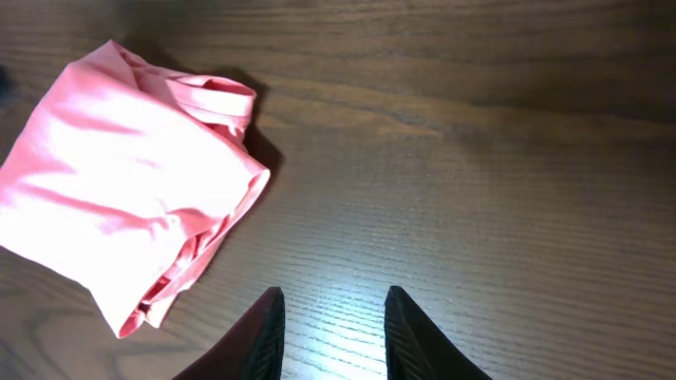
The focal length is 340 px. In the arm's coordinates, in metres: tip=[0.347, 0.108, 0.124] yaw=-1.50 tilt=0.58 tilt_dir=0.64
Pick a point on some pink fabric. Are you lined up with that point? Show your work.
Pink fabric: pixel (132, 178)
Going straight down, the gripper lands at: (404, 252)
Offset right in the image ≈ -0.192 m
Offset up in the image ≈ 0.049 m
Image right, in the arm's axes = (cos(yaw), sin(yaw)) = (cos(-1.50), sin(-1.50)) = (0.071, -0.997)
Image up, in the arm's axes = (-sin(yaw), cos(yaw)) = (0.997, 0.071)
Move = offset right × image right + offset up × image up = -0.192 × (0.071, -0.997) + 0.049 × (0.997, 0.071) = (0.035, 0.195) m
Target = tip + move = (0.347, 0.108) + (0.035, 0.195) = (0.382, 0.303) m
Length of the move = √(0.035² + 0.195²) = 0.198 m
Lined up (within 0.02 m)? 0.198 ≥ 0.02, so no
